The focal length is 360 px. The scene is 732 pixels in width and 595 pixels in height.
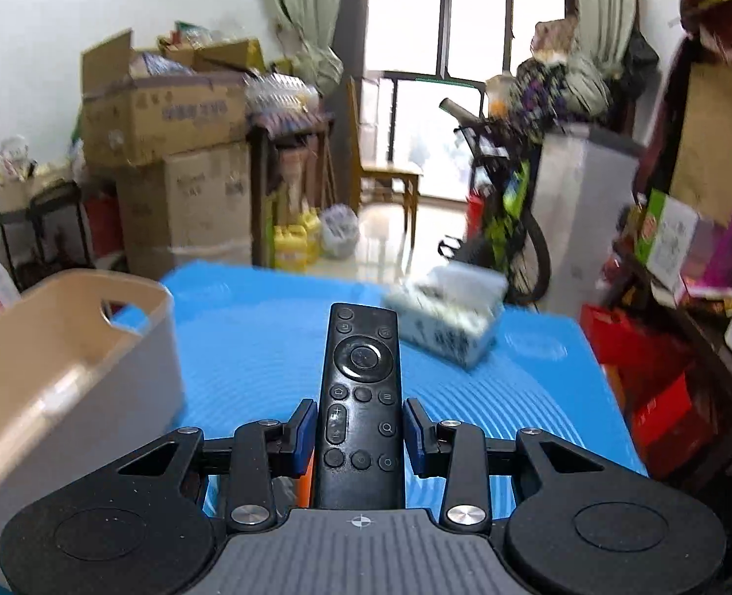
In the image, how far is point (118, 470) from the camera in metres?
0.061

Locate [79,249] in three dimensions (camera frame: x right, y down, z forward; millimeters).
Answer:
(-890, -169, 885)

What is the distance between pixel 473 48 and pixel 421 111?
2.401ft

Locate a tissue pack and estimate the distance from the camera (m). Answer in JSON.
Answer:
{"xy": [448, 318], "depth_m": 0.403}

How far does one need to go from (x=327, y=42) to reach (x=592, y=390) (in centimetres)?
188.1

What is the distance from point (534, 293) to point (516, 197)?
1.652ft

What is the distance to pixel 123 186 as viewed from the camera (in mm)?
870

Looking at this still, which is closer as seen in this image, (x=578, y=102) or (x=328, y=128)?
(x=578, y=102)

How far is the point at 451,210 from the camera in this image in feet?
9.794

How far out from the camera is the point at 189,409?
31.7 cm

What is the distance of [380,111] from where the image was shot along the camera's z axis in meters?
2.744

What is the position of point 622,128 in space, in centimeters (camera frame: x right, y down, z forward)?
(137.6, -94.1, 147.0)

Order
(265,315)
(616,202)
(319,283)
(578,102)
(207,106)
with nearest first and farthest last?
(265,315), (319,283), (207,106), (616,202), (578,102)

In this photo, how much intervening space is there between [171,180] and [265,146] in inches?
17.36

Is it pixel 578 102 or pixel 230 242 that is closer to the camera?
pixel 230 242

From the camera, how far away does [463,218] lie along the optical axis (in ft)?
9.272

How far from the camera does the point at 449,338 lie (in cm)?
40.5

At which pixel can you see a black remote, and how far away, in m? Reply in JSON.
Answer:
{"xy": [360, 401], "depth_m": 0.129}

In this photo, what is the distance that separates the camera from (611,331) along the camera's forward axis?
0.810 m

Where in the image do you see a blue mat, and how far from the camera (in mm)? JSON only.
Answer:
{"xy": [264, 332], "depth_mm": 444}
